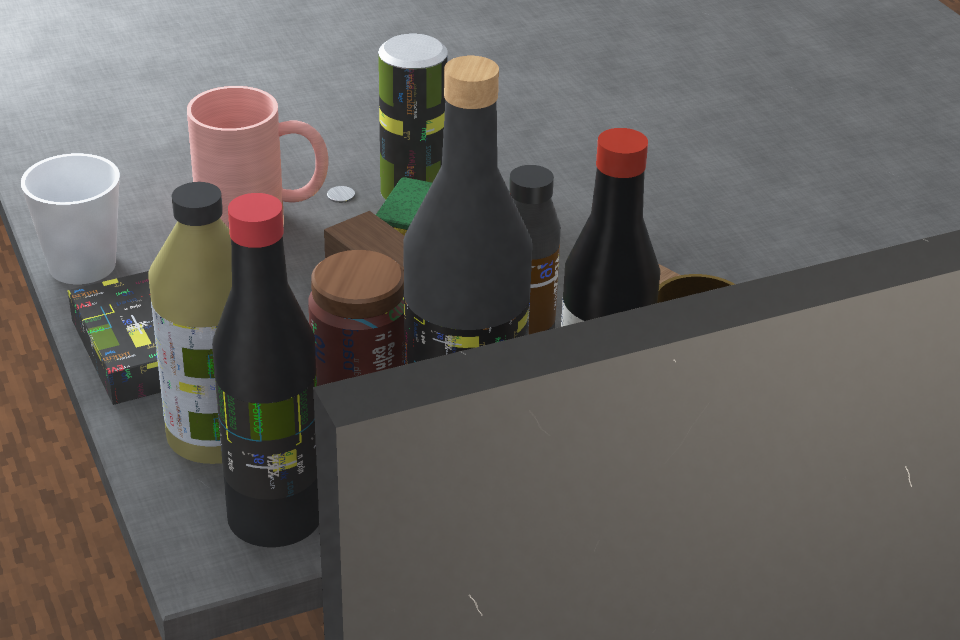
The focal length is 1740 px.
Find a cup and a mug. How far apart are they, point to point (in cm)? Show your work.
Cup: at (76, 225), depth ≈ 126.1 cm
Mug: at (246, 147), depth ≈ 129.4 cm
Offset across the image ≈ 13.3 cm
Depth offset = 129.4 - 126.1 = 3.3 cm
Straight-line distance = √(offset across the image² + depth offset²) = √(13.3² + 3.3²) = 13.7 cm
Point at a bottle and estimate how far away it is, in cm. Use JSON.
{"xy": [191, 318], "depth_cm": 107.0}
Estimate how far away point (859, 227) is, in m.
1.39
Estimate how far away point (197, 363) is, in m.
1.09
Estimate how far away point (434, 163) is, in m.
1.37
